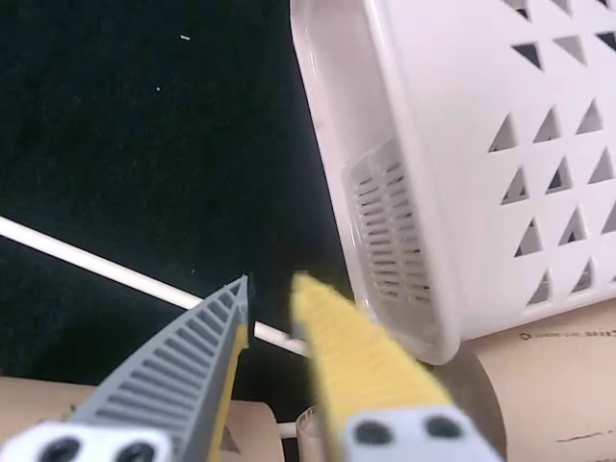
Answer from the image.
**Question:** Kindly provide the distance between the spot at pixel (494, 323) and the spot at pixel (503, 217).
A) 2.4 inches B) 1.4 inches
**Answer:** B

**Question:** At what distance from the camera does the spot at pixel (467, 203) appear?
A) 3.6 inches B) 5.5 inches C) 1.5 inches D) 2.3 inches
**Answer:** B

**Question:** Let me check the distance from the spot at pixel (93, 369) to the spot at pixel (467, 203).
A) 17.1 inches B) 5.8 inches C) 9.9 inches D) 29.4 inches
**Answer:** B

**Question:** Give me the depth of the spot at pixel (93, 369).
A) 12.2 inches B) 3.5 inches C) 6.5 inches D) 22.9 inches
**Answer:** C

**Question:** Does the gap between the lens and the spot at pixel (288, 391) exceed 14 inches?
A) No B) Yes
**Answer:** A

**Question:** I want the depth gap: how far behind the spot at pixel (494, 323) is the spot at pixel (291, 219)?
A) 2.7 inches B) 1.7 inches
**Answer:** B

